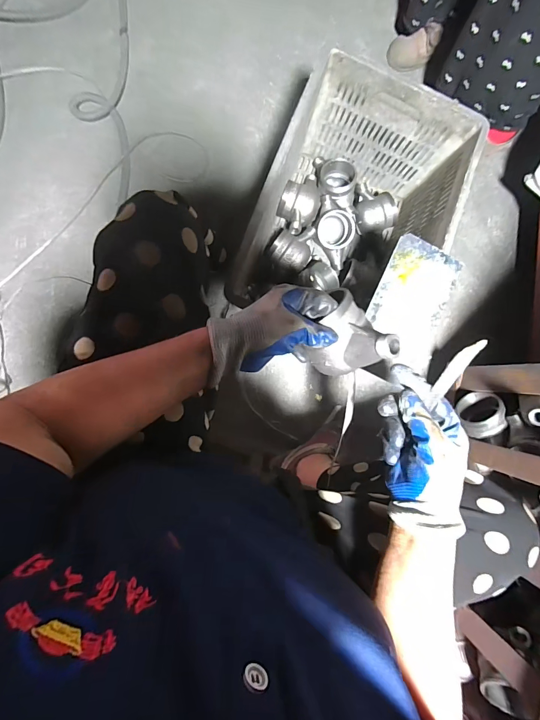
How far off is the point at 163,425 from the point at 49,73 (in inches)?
33.77

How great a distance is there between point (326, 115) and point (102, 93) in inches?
19.58

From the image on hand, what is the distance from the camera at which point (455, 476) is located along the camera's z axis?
1.061 ft

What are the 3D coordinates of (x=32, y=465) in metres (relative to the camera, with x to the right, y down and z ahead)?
(-0.151, 0.067, 0.216)

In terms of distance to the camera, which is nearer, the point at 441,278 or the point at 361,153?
the point at 441,278

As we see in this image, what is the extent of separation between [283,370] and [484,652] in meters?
0.57

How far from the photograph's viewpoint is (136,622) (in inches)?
5.92

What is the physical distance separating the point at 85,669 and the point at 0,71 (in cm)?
106.2

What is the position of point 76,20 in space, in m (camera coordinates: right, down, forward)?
(-0.427, -0.750, 0.753)

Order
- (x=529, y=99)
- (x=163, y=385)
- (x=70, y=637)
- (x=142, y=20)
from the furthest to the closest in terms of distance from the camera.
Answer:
(x=142, y=20) → (x=529, y=99) → (x=163, y=385) → (x=70, y=637)

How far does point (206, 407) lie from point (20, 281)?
580 millimetres

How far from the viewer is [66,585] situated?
156 millimetres

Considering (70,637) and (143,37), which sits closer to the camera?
(70,637)

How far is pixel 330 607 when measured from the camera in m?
0.22

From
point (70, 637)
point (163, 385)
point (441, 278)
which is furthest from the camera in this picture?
point (441, 278)

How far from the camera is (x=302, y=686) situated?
167 millimetres

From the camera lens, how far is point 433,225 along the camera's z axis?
634mm

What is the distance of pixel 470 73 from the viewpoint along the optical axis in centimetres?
69.0

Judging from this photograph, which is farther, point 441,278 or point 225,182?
point 225,182

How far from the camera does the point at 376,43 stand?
848mm

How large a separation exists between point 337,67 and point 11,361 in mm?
844

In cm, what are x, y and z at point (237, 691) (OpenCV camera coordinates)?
(-1.4, 14.1, 14.5)

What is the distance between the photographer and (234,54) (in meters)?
0.81
